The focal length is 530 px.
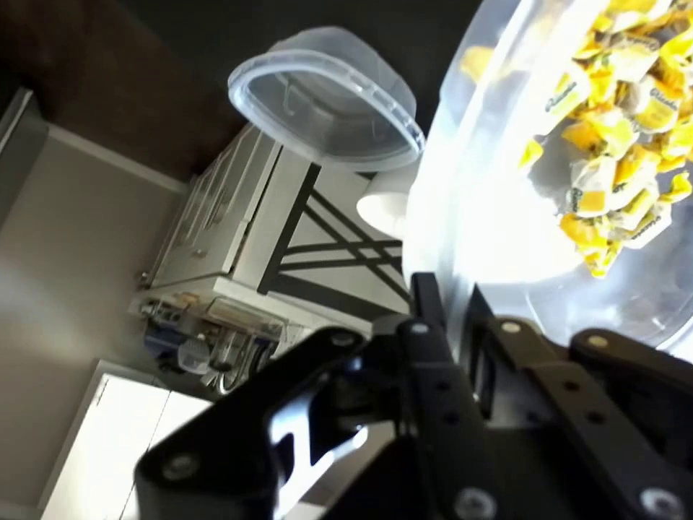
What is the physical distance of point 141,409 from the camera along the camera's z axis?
10.409ft

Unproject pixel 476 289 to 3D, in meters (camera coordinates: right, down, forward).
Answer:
(0.037, 0.008, 0.152)

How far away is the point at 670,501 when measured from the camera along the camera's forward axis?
69mm

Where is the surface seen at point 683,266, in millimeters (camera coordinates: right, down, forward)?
(145, 3, 228)

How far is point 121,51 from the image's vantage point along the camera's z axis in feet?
6.649

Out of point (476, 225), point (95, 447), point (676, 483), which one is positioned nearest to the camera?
point (676, 483)

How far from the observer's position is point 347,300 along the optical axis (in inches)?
64.59

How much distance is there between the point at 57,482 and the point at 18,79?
219.2cm

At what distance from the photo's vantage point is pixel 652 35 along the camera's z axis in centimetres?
17.7

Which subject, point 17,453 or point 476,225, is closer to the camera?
point 476,225

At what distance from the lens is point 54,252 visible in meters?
3.187

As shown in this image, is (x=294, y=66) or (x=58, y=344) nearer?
(x=294, y=66)

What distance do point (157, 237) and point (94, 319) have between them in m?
0.628

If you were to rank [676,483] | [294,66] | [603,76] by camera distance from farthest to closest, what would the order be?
1. [294,66]
2. [603,76]
3. [676,483]

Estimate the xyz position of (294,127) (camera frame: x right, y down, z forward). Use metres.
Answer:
(-0.053, -0.135, 0.540)

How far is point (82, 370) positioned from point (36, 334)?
0.343 m

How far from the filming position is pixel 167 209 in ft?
11.098

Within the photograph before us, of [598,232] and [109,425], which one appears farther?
[109,425]

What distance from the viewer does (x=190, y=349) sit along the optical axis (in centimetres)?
275.8

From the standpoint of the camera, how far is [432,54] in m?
0.441

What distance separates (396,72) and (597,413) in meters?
0.434

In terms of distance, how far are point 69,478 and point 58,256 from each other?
129.3 centimetres

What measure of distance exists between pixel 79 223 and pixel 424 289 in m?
3.490
